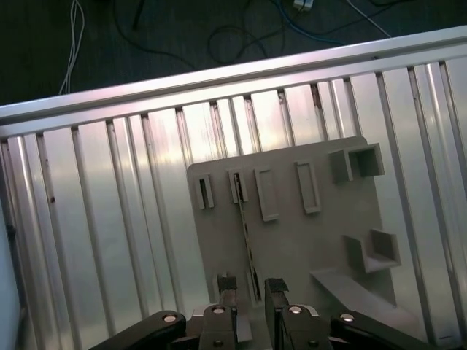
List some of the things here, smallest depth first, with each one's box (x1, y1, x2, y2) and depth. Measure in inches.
1. thin metal strip: [8, 137, 60, 349]; 12.5 in
2. thin metal strip: [24, 135, 74, 349]; 12.6 in
3. thin metal strip: [44, 128, 109, 349]; 12.7 in
4. thin metal strip: [78, 122, 142, 332]; 12.8 in
5. thin metal strip: [148, 109, 209, 315]; 12.8 in
6. thin metal strip: [113, 118, 161, 318]; 12.8 in
7. thin metal strip: [129, 115, 177, 310]; 12.8 in
8. thin metal strip: [0, 44, 467, 138]; 12.9 in
9. thin metal strip: [183, 103, 219, 163]; 13.0 in
10. thin metal strip: [251, 91, 289, 151]; 13.1 in
11. thin metal strip: [285, 85, 324, 145]; 13.1 in
12. thin metal strip: [317, 82, 341, 140]; 13.2 in
13. thin metal strip: [383, 69, 458, 344]; 13.2 in
14. thin metal strip: [351, 74, 426, 339]; 13.3 in
15. thin metal strip: [414, 63, 467, 338]; 13.4 in
16. white cable: [59, 0, 85, 94]; 44.9 in
17. black cable: [112, 0, 197, 70]; 45.0 in

